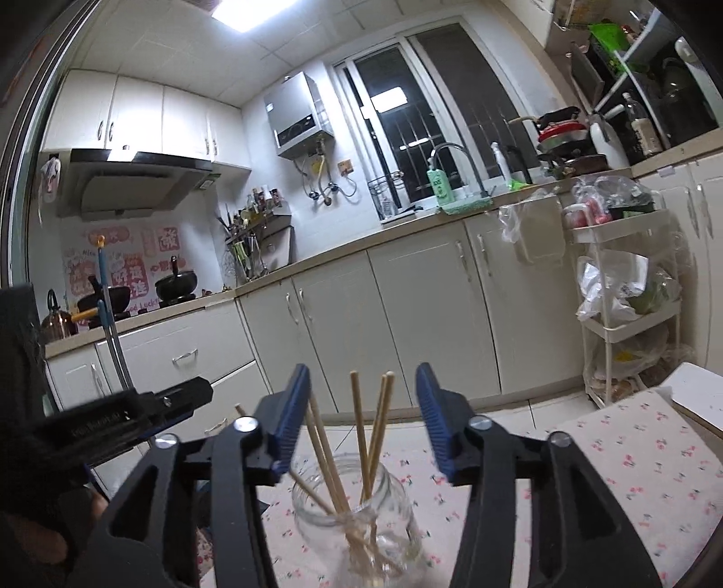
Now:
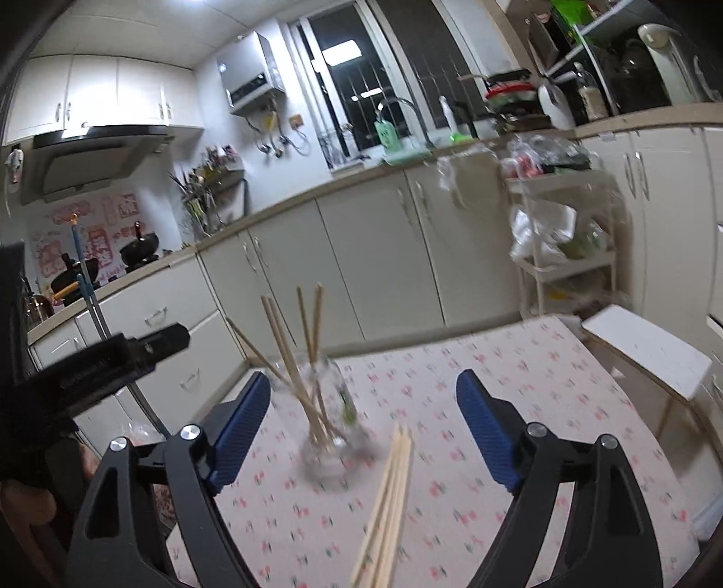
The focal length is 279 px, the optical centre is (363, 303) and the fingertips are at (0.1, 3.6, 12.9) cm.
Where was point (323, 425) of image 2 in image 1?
[371, 554]
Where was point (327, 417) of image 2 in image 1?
[381, 550]
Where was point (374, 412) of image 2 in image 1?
[439, 529]
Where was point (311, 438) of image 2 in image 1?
[352, 564]
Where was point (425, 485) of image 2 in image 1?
out of view
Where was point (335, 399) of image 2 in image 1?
[395, 526]
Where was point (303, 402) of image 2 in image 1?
[349, 535]
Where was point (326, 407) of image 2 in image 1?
[380, 542]
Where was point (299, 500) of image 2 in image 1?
out of view
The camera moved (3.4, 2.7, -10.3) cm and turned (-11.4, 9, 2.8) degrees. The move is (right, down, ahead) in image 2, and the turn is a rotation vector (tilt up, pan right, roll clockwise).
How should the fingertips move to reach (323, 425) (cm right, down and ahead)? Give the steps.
Match in image 1: (371, 554)
Lens distortion: too large to triangulate
Depth: about 27.0 cm
Right of the camera: about -4.2 cm
Down from the camera: about 12.8 cm
From the fingertips = (right, down, depth) - fingertips = (-4.2, 12.8, 27.0) - (0.1, 3.6, 12.9) = (-4.3, 9.2, 14.1) cm
Between the fingers? no
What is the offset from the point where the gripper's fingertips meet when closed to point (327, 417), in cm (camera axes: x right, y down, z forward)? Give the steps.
Match in image 1: (381, 550)
Lens distortion: too large to triangulate
Depth: about 26.7 cm
Right of the camera: about -3.7 cm
Down from the camera: about 11.7 cm
From the fingertips = (right, down, depth) - fingertips = (-3.7, 11.7, 26.7) - (0.1, 3.6, 12.9) = (-3.8, 8.1, 13.8) cm
Between the fingers? no
